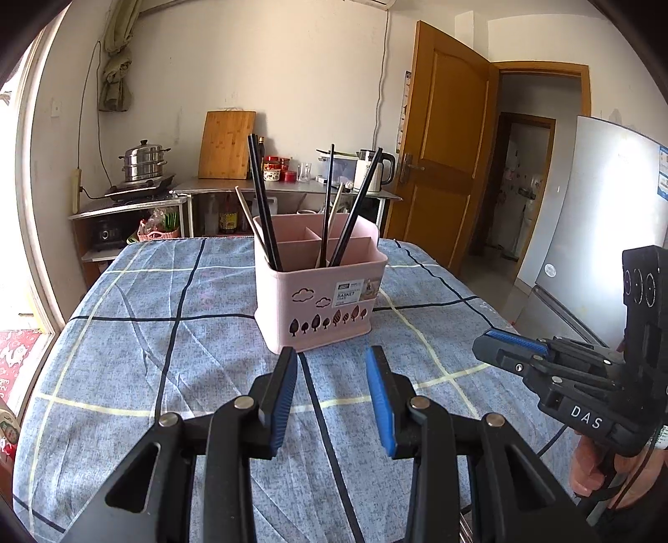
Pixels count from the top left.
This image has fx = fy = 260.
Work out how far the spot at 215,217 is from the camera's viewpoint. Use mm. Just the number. 1373
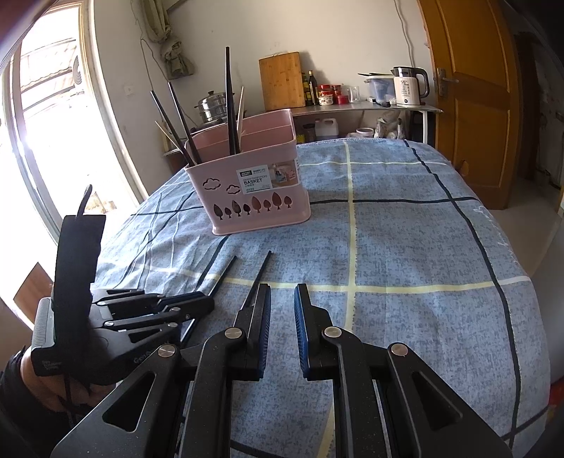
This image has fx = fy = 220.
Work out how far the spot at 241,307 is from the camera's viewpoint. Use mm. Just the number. 197
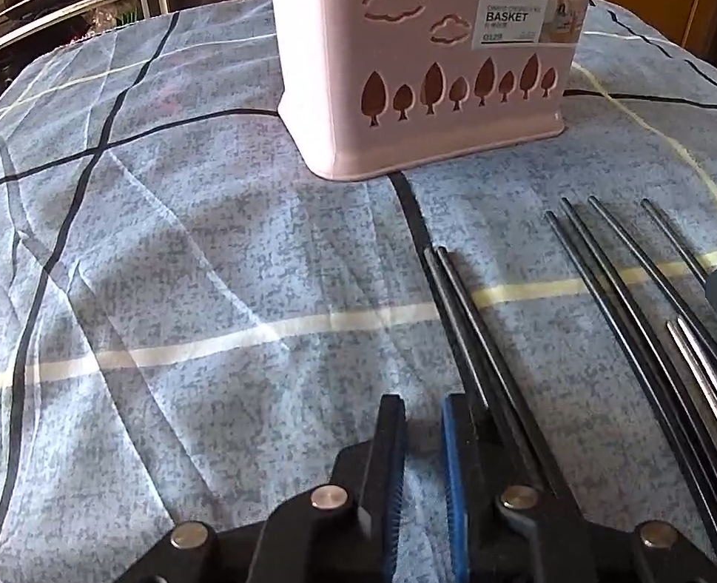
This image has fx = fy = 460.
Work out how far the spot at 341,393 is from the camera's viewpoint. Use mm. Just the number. 129
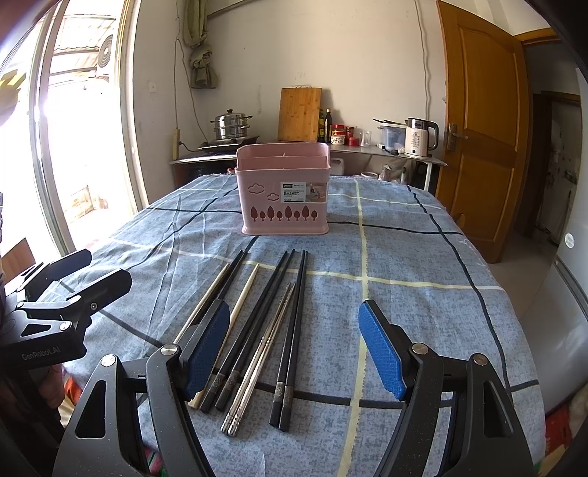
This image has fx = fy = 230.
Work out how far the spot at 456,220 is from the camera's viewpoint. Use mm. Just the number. 1274
